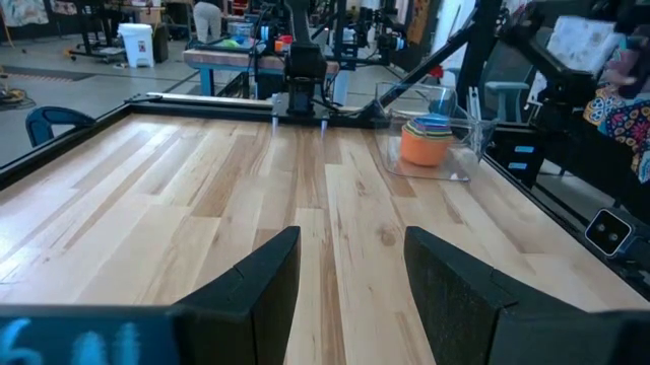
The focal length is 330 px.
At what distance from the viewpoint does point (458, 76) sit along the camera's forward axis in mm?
724

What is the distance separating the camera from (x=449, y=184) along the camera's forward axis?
1.763ft

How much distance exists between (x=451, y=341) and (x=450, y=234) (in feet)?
1.16

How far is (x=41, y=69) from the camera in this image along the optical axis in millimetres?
3886

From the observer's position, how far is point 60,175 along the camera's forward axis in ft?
1.48

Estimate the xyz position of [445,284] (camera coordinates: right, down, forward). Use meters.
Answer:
(0.028, 0.024, 0.079)

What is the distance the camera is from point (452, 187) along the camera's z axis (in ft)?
1.73

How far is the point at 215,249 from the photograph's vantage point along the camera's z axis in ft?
1.14

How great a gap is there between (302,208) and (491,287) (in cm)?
37.2

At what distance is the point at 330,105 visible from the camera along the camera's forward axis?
775 mm

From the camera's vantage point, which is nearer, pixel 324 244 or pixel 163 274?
pixel 163 274

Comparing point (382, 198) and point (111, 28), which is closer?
point (382, 198)

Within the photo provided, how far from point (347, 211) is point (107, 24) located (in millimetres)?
5109

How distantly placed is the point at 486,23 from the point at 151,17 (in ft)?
15.22

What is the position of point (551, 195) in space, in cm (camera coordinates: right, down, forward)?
(176.2, 7.8, 255.4)

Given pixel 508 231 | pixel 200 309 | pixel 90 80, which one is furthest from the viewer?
pixel 90 80

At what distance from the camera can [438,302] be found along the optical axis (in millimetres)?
83
